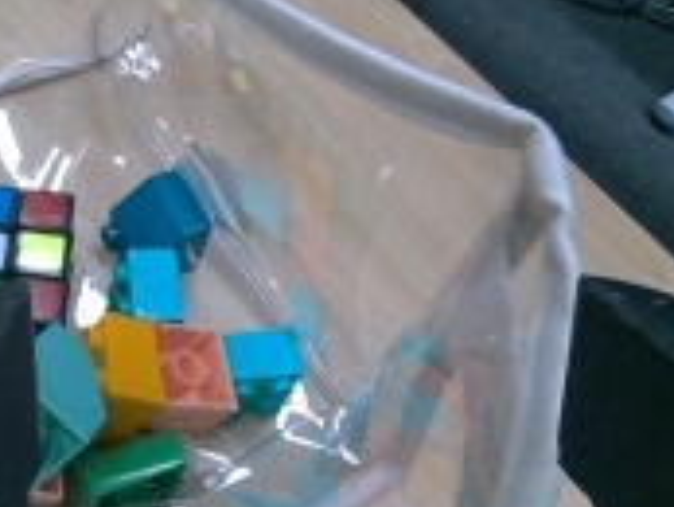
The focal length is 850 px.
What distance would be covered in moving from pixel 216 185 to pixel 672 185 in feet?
4.57

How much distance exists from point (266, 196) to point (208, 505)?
0.15 metres

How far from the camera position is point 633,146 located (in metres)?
1.64

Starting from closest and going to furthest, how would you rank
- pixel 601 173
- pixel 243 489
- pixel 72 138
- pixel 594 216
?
pixel 243 489 < pixel 72 138 < pixel 594 216 < pixel 601 173

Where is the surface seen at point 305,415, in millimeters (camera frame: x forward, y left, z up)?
(339, 13, -65)

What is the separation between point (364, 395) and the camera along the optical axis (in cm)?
35.4

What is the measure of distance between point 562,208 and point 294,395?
0.679 feet

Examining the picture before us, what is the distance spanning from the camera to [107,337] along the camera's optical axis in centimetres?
26.3

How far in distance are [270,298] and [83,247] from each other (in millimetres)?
82

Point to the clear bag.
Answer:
(340,99)

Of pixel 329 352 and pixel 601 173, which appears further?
pixel 601 173

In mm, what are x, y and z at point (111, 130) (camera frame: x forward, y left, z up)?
(386, 105, 57)

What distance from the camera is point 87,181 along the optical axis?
14.36 inches

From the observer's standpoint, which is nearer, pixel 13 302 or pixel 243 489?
pixel 13 302

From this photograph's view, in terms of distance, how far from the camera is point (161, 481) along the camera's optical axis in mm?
262

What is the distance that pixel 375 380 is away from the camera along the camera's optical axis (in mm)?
360

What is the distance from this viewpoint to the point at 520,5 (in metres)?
1.79

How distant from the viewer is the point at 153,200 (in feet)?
1.10
